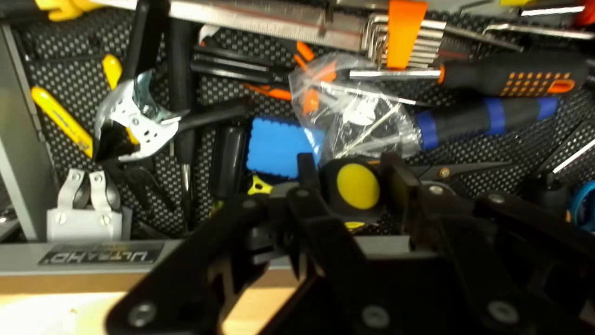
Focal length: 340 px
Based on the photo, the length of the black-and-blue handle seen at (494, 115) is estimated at 11.4 centimetres.
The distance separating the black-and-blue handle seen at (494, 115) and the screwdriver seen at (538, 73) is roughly 4.1 centimetres.
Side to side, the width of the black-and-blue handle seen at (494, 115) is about 3.1 centimetres.
